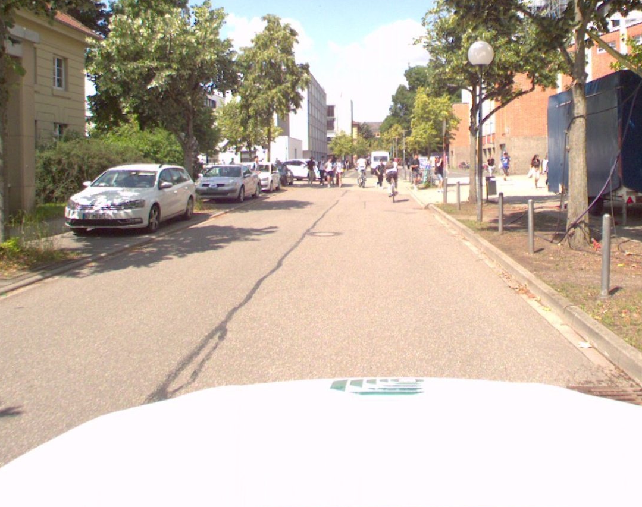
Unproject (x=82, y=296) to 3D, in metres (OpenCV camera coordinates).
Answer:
(-2.76, 0.46, 7.20)

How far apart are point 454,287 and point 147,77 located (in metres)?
13.5

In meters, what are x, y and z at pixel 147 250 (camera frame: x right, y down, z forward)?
(-3.09, -0.10, 10.85)

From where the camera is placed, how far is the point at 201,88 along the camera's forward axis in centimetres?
1768

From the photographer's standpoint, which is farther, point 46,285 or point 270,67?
point 270,67

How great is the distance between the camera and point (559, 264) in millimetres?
7502

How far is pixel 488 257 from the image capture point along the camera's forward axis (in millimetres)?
8997

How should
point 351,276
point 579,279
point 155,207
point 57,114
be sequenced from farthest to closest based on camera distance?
point 57,114 > point 155,207 > point 351,276 > point 579,279

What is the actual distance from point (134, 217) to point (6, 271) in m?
3.89

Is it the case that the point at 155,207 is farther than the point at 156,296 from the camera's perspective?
Yes

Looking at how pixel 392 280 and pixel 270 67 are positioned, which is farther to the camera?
pixel 270 67

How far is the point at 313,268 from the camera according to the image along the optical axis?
336 inches

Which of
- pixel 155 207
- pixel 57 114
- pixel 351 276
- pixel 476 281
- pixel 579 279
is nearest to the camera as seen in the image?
pixel 579 279

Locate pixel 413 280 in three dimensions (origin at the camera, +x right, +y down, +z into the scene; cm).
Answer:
(122, 33, 751)

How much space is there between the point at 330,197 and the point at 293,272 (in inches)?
677

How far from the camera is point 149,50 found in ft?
52.5

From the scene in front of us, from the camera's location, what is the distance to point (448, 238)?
37.0ft

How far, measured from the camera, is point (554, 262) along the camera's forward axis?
7577mm

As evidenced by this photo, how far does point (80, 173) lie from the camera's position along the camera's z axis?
19940 millimetres

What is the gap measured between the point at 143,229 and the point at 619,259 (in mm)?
10030

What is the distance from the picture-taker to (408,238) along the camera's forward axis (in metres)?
11.4

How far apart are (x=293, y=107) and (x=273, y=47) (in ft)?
11.3

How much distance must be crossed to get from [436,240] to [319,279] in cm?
402
